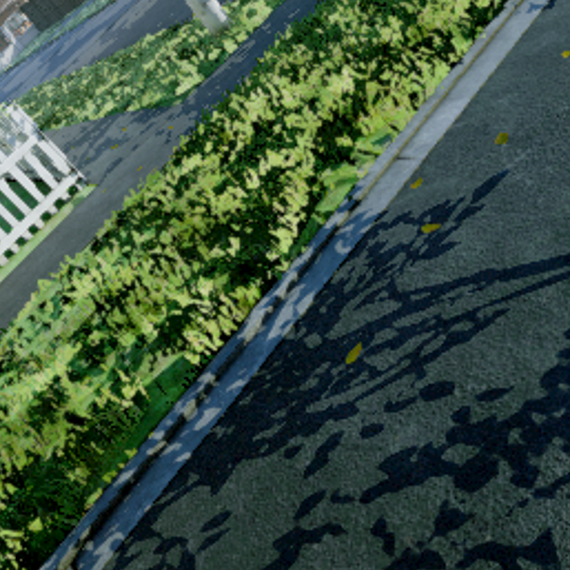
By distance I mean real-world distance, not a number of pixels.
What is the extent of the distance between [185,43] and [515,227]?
25.7 feet

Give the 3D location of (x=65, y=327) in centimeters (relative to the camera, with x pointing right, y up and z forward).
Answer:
(-156, -28, 491)

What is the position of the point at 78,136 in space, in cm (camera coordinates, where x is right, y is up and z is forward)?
(-291, 210, 947)

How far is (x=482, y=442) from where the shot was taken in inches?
92.2

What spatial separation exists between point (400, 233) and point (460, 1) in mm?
2116

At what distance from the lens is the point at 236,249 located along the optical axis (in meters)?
4.24

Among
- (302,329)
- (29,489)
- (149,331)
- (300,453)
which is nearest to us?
(300,453)

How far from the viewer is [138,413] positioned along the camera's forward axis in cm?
355

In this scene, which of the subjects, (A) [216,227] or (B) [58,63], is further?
(B) [58,63]

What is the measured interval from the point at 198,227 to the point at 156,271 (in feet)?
1.36

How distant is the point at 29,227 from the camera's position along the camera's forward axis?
7549mm

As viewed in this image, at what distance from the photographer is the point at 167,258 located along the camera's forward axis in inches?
175

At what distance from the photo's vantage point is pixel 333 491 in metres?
2.55

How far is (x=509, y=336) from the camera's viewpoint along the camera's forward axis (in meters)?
2.57

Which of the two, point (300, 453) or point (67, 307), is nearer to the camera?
point (300, 453)

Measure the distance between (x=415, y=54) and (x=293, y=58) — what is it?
1.89 metres

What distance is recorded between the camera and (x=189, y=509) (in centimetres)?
293

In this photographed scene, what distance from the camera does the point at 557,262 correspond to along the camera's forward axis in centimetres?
267

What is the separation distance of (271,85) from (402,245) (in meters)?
2.90

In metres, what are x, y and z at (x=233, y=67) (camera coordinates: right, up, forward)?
(-0.55, 2.30, 7.21)

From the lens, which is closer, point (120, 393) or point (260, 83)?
point (120, 393)

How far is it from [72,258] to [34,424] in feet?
7.10

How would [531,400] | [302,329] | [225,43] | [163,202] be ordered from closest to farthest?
[531,400], [302,329], [163,202], [225,43]
